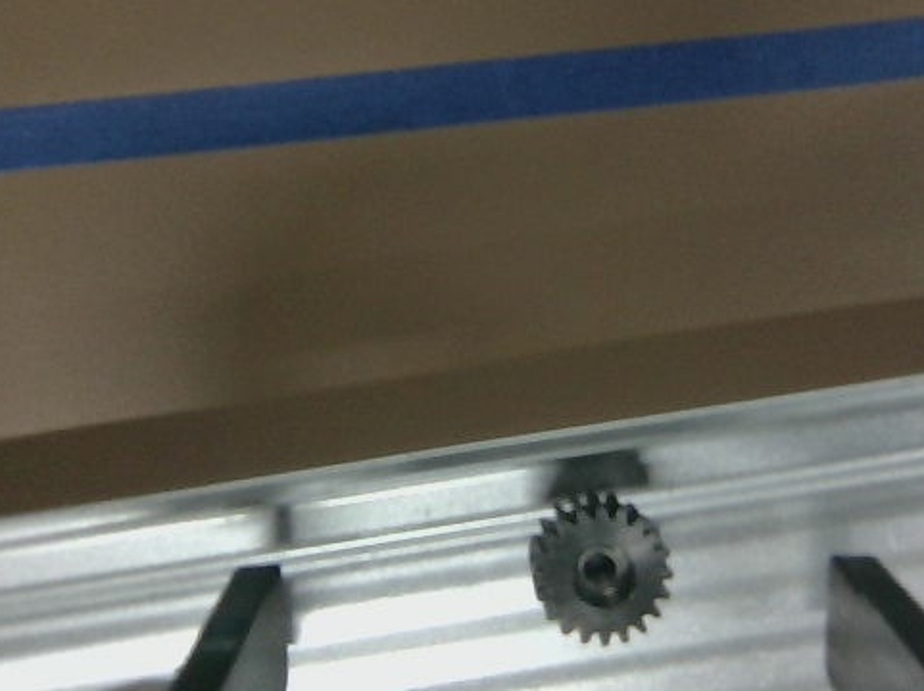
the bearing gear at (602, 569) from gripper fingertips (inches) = 1.0
